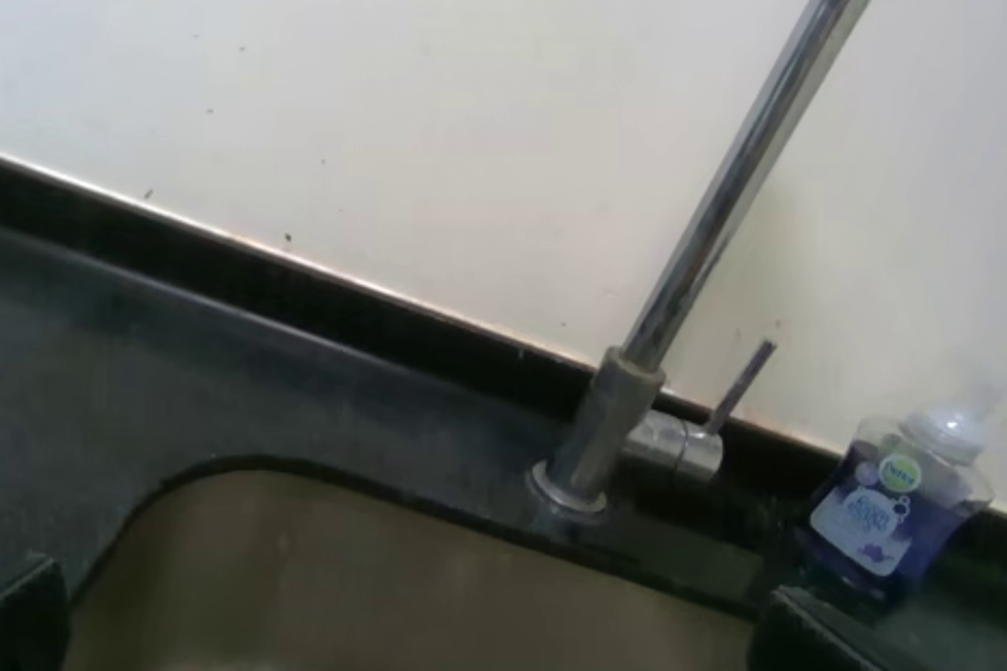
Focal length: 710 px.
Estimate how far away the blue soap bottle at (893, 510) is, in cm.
44.6
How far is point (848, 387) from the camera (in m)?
0.506
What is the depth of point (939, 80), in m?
0.419
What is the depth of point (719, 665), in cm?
40.1
